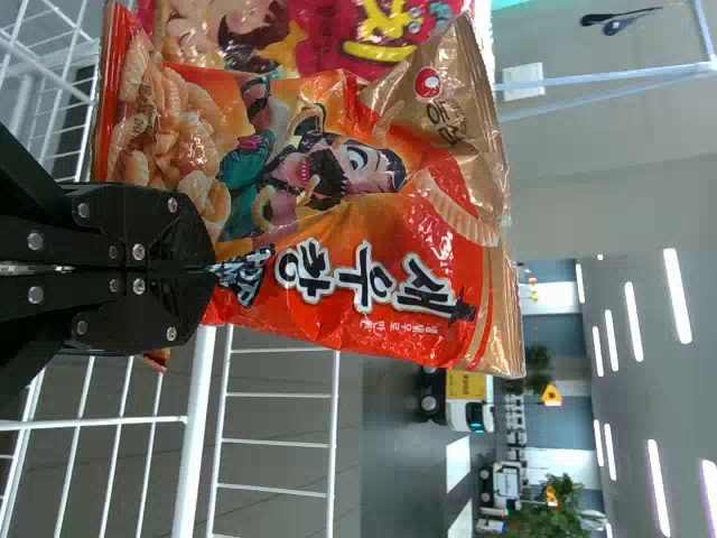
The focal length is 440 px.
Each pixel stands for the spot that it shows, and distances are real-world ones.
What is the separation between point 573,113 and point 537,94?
134 millimetres

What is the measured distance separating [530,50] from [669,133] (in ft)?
1.651

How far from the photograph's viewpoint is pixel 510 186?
1.321 metres

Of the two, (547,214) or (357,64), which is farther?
(547,214)

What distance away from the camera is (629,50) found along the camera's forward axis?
129.4 cm

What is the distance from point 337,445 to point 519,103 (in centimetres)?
114.1

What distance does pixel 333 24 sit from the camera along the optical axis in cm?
25.3

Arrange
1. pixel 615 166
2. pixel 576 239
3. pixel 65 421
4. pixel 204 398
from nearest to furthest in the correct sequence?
pixel 65 421
pixel 204 398
pixel 615 166
pixel 576 239

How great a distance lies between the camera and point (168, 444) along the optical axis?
0.475m

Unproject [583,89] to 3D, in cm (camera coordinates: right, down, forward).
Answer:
(66.0, -53.4, 131.6)

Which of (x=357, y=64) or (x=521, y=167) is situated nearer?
(x=357, y=64)

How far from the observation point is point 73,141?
1.419 feet

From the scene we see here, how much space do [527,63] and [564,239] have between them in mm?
670

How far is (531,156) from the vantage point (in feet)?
4.313

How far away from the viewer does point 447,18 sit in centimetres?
26.1

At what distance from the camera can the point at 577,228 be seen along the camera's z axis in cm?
159.1

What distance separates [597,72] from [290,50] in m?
1.361

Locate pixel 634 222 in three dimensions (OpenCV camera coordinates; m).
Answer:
(0.949, -0.154, 1.534)

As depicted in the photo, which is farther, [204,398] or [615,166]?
[615,166]

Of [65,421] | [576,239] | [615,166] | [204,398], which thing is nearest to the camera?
[65,421]

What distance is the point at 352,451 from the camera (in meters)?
0.953

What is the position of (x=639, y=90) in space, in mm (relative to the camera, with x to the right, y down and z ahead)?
(676, -433, 1073)

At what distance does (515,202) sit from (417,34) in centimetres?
124.3
